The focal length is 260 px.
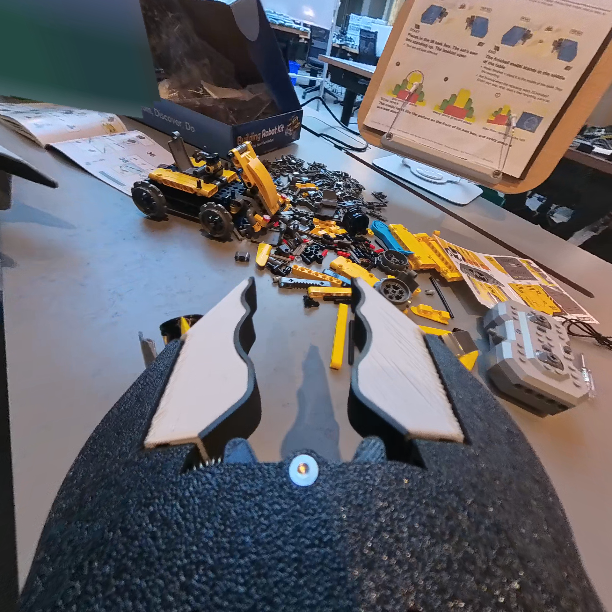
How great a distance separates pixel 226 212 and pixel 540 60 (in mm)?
538

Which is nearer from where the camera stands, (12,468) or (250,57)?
(12,468)

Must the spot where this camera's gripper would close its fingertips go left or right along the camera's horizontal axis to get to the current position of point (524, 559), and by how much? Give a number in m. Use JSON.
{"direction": "right", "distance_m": 0.036}

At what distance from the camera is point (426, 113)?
449 millimetres

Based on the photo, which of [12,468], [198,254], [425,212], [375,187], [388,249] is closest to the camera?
[12,468]

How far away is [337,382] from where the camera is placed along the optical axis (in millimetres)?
200

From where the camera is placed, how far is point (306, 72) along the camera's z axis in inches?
174.30

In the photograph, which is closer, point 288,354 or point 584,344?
point 288,354

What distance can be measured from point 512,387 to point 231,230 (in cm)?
30.0

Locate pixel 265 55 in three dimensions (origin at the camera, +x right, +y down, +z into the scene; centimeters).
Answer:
(-6.3, -38.6, 39.6)

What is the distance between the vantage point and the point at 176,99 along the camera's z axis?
43.7 centimetres

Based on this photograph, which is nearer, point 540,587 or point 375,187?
point 540,587

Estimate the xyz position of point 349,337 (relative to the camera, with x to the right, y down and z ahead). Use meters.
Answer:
(0.039, 0.028, 0.228)

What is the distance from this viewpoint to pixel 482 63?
0.414 m

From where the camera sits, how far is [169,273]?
0.806 ft

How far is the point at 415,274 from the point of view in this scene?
0.262 meters

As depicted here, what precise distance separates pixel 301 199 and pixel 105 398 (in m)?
0.332

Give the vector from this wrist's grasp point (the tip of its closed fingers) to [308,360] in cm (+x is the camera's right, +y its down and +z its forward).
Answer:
(0.2, 5.8, 5.6)

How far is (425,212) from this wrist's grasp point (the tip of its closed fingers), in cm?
39.7

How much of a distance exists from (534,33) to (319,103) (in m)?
4.129

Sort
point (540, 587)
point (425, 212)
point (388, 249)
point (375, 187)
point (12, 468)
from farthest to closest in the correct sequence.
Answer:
point (375, 187)
point (425, 212)
point (388, 249)
point (12, 468)
point (540, 587)

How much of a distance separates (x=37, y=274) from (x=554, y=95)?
0.706 m

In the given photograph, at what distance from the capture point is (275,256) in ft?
0.942

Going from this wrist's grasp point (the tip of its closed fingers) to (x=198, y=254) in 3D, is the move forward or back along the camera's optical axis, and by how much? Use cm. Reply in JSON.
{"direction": "forward", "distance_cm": 11.9}

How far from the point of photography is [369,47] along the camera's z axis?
369.6 cm

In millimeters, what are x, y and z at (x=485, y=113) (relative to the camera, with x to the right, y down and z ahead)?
(298, -319, 426)

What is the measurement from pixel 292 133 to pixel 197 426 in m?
0.622
